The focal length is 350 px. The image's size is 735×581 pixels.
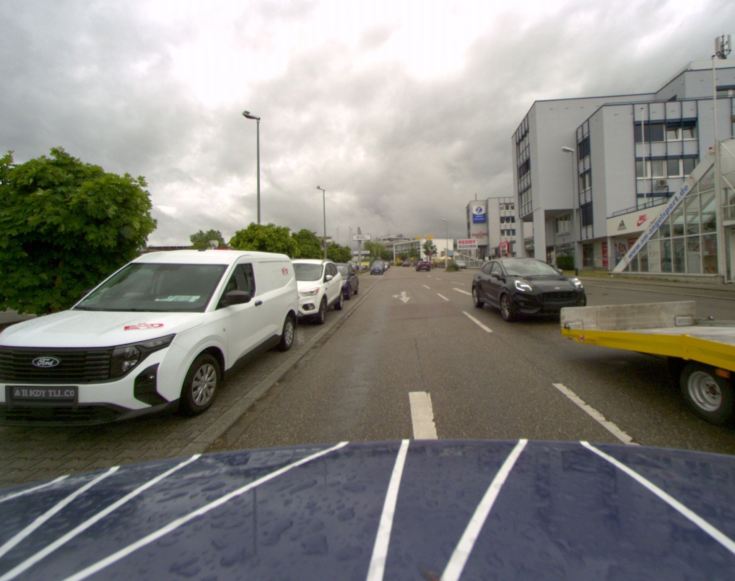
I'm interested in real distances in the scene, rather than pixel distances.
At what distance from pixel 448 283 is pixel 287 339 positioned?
54.7ft

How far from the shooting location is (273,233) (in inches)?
539

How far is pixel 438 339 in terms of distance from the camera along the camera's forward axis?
7.37 m

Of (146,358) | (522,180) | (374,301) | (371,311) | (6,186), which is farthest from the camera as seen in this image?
(522,180)

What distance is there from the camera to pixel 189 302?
5469 millimetres

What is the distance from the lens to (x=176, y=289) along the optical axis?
5423 millimetres

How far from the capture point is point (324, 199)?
28255mm

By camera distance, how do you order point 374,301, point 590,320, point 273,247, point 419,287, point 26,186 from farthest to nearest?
point 419,287
point 374,301
point 273,247
point 26,186
point 590,320

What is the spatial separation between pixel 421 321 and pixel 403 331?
1489 millimetres

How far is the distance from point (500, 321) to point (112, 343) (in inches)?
306

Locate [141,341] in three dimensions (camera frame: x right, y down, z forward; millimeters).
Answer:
(-2089, 466, 3586)

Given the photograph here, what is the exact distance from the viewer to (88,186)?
20.0 ft

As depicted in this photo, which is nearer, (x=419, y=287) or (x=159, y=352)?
(x=159, y=352)

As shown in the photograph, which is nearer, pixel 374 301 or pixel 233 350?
pixel 233 350

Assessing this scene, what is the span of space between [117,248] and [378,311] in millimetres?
7417

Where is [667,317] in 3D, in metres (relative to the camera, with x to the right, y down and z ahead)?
(4.62, 0.43, 4.90)

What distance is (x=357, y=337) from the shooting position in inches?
317

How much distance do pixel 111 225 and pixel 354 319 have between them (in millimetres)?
6172

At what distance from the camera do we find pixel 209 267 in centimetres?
486

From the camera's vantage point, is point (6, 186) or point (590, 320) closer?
point (590, 320)

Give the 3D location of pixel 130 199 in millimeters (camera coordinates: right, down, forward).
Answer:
(-3926, -1546, 6253)

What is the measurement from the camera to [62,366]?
128 inches

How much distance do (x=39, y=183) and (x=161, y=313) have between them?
3.06 m
